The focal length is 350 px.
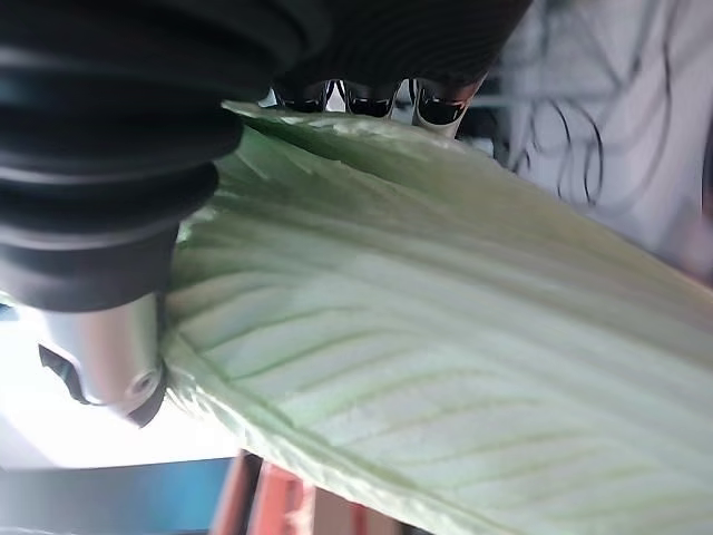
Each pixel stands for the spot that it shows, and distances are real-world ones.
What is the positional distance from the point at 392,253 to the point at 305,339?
0.036m

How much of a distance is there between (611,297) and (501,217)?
0.129ft

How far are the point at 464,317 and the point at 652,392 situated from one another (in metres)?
0.057

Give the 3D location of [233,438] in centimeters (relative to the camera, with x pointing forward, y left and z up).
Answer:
(9.9, 3.0, -4.3)

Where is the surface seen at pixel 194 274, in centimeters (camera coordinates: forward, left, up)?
(9.3, 3.8, 0.3)

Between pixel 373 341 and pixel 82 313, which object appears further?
pixel 373 341

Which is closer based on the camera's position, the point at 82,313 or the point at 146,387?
the point at 82,313

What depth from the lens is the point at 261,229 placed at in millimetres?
102

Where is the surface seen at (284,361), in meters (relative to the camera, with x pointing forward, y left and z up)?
(0.096, 0.015, -0.021)

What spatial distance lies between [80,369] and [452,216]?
105 millimetres

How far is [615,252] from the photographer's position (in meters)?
0.115

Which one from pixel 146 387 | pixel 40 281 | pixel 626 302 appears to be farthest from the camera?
pixel 626 302

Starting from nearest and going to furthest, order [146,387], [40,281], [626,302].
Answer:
[40,281] → [146,387] → [626,302]

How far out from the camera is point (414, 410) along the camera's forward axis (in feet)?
0.316

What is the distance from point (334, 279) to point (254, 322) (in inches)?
0.98

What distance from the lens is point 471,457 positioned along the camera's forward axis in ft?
0.313

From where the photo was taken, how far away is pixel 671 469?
9.5cm

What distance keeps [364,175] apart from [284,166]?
27 millimetres

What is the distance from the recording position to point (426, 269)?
0.102 meters

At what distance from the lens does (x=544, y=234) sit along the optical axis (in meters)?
0.113

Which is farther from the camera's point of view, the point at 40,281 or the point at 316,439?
the point at 316,439

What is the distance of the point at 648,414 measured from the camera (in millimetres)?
97

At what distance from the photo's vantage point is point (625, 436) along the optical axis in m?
0.096
